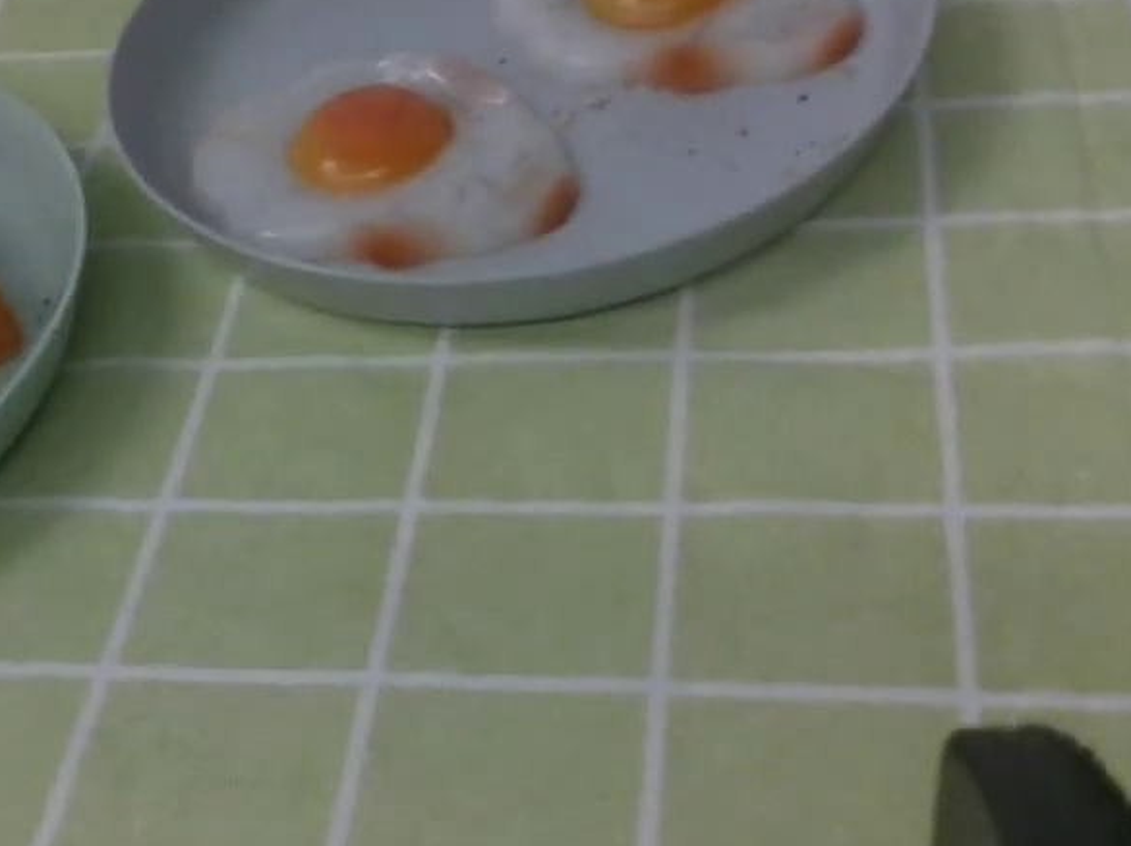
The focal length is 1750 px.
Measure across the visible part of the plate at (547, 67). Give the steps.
Actual size ≈ 18.2 cm
Edges: (113, 118), (932, 23)
Size in the image = √((932 − 113)² + (118 − 23)²) = 824 px
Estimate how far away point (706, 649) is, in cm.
28.8
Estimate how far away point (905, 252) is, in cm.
34.9
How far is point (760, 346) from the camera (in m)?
0.337
